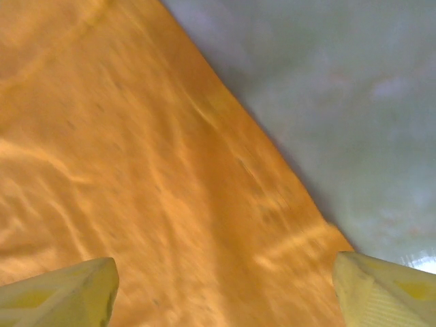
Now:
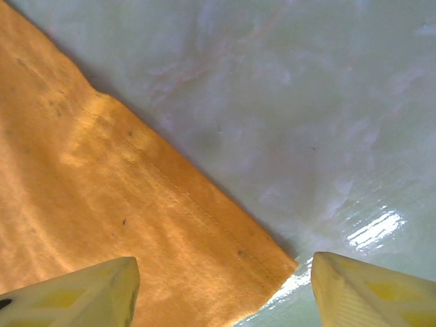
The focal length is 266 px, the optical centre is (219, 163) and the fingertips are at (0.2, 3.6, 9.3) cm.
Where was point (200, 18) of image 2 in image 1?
out of view
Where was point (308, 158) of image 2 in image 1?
out of view
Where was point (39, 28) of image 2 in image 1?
[269, 136]
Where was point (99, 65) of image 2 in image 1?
[324, 187]
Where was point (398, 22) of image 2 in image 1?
out of view
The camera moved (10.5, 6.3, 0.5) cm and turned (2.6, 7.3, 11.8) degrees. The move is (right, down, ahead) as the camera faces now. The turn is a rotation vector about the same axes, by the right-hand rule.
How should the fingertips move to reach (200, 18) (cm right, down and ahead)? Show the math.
Same point in image 1: out of view, so can't triangulate
Depth by eye ≈ 12.5 cm
Right of the camera = (x - centre x) · depth / focal length = (200 - 219) · 12.5 / 266 = -0.9 cm
Down from the camera = (y - centre y) · depth / focal length = (18 - 163) · 12.5 / 266 = -6.8 cm
Offset = (right, down, depth) - fingertips = (-0.9, -6.8, 12.5) - (0.2, 3.6, 9.3) = (-1.1, -10.4, 3.2) cm
Between the fingers? no
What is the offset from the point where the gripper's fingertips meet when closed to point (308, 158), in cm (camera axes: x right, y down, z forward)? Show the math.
Same point in image 1: out of view, so can't triangulate
Depth by eye ≈ 12.3 cm
Right of the camera = (x - centre x) · depth / focal length = (308 - 219) · 12.3 / 266 = 4.1 cm
Down from the camera = (y - centre y) · depth / focal length = (158 - 163) · 12.3 / 266 = -0.2 cm
Offset = (right, down, depth) - fingertips = (4.1, -0.2, 12.3) - (0.2, 3.6, 9.3) = (3.9, -3.8, 3.0) cm
Between the fingers? no
